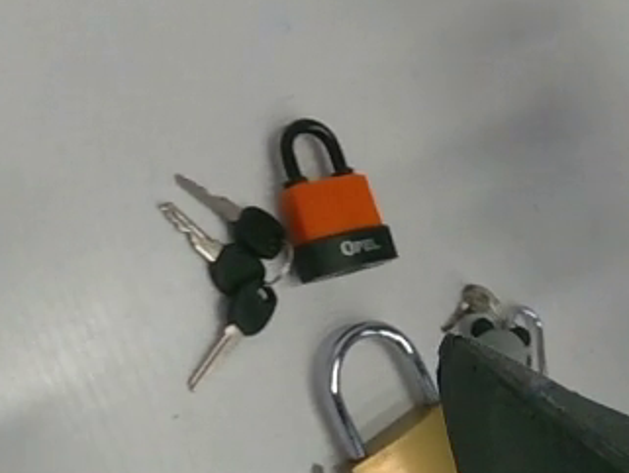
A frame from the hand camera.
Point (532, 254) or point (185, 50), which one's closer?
Point (185, 50)

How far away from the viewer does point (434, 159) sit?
40.4 centimeters

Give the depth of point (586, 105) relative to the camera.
48.3 centimeters

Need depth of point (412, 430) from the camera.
34.1 centimeters

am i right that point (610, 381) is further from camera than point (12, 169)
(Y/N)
Y

